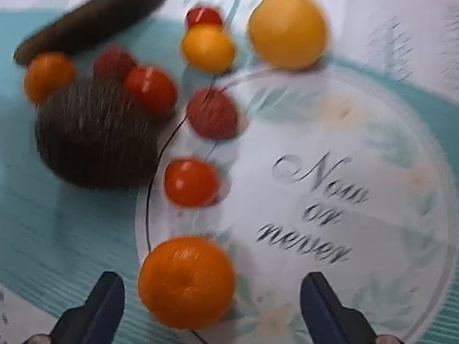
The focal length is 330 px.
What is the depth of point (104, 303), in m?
0.095
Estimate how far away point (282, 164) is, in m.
0.188
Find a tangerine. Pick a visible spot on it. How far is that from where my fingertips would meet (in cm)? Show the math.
Where the fingertips would meet: at (214, 281), depth ≈ 12.9 cm
Tangerine: at (187, 282), depth ≈ 13.9 cm
Ahead = object depth - fingertip depth = 13.9 - 12.9 = 1.0 cm
Right of the fingertips ≈ -1.2 cm
Down from the fingertips ≈ 0.3 cm
Distance = √(ahead² + right² + down²) = √(1.0² + (-1.2)² + 0.3²) = 1.6 cm
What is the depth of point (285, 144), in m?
0.192
